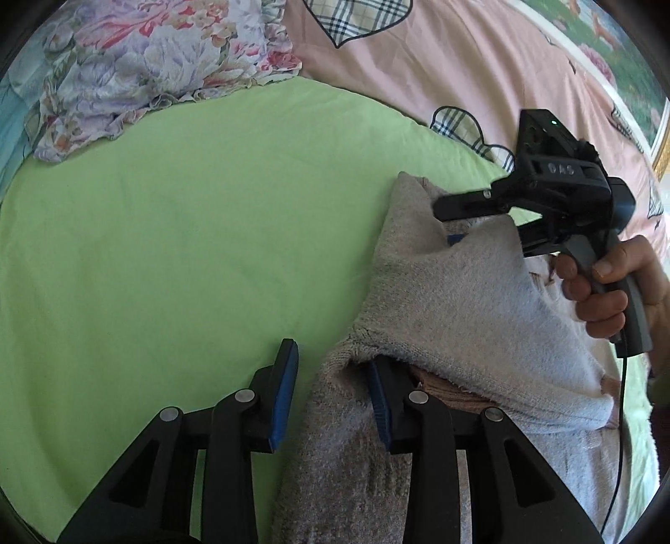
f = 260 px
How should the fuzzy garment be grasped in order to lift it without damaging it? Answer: Pinch a fold gently, without tugging.
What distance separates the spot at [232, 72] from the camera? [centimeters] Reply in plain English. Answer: The depth is 30.8 centimetres.
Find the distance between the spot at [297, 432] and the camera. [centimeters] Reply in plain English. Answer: Depth: 10.6 centimetres.
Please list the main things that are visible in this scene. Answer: A fuzzy greyish-beige garment, a green sheet, a floral ruffled pillow, pink fabric with plaid hearts, a framed picture, a hand holding a black gripper device, and black gripper jaws are visible.
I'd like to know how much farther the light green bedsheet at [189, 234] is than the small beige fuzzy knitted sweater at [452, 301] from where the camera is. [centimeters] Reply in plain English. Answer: Around 2.0 centimetres, I think.
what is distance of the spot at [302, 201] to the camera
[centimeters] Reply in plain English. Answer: About 19.9 centimetres from the camera.
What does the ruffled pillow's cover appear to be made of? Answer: Printed woven fabric.
